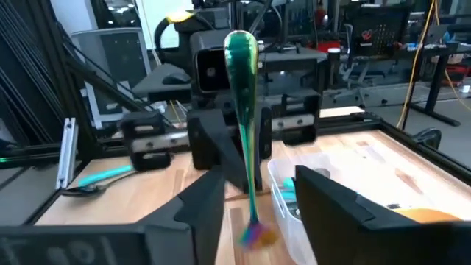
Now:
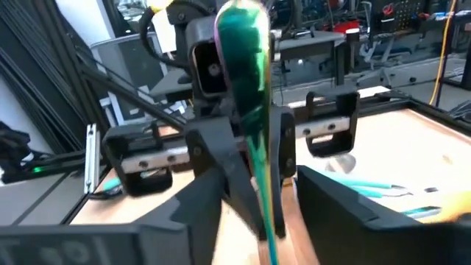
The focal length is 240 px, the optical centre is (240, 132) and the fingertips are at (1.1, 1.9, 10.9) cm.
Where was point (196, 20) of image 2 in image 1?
[200, 32]
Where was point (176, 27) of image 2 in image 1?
[180, 34]
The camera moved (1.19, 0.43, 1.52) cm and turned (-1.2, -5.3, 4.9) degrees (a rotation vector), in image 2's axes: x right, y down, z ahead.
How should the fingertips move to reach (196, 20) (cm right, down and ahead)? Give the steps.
In image 1: (200, 32)
Lens distortion: small
Without the rotation = (200, 32) rotated by (1.2, 5.3, -4.9) degrees = (214, 30)
Shift in x = 214 - 196 = 18 px
Pixels from centre = 214 - 240 = -26 px
Depth = (focal length * move right - pixels from centre * move ahead) / shift = (240 * 1.19 - (-26) * 1.52) / 18 = (285.6 - (-39.52)) / 18 = 325.12 / 18 = 18.1 cm
Right of the camera = (x - centre x) * depth / focal length = (196 - 240) * 18.1 / 240 = -3.3 cm
Down from the camera = (y - centre y) * depth / focal length = (20 - 132) * 18.1 / 240 = -8.4 cm
From the fingertips = (right, down, depth) - fingertips = (-3.3, -8.4, 18.1) - (1.1, 1.9, 10.9) = (-4.4, -10.3, 7.2) cm
Between the fingers? no
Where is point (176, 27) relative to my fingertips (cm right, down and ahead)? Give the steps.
In image 1: (180, 34)
Lens distortion: small
Without the rotation = (180, 34) rotated by (1.2, 5.3, -4.9) degrees = (194, 35)
Shift in x = 194 - 176 = 18 px
Pixels from centre = 194 - 240 = -46 px
Depth = (focal length * move right - pixels from centre * move ahead) / shift = (240 * 1.19 - (-46) * 1.52) / 18 = (285.6 - (-69.92)) / 18 = 355.52 / 18 = 19.8 cm
Right of the camera = (x - centre x) * depth / focal length = (176 - 240) * 19.8 / 240 = -5.3 cm
Down from the camera = (y - centre y) * depth / focal length = (27 - 132) * 19.8 / 240 = -8.7 cm
From the fingertips = (right, down, depth) - fingertips = (-5.3, -8.7, 19.8) - (1.1, 1.9, 10.9) = (-6.4, -10.6, 8.9) cm
Between the fingers? no
